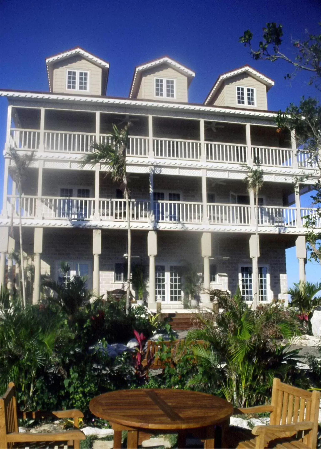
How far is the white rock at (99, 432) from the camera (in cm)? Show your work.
Edge pixels: (81, 430), (113, 434)
True size ≈ 38.5 cm
Size in pixels = sqrt((113 - 81)^2 + (434 - 430)^2) = 32 px
Focal length ≈ 450 px
Distance = focal length * true size / size in pixels = 450 * 38.5 / 32 = 541.4 cm
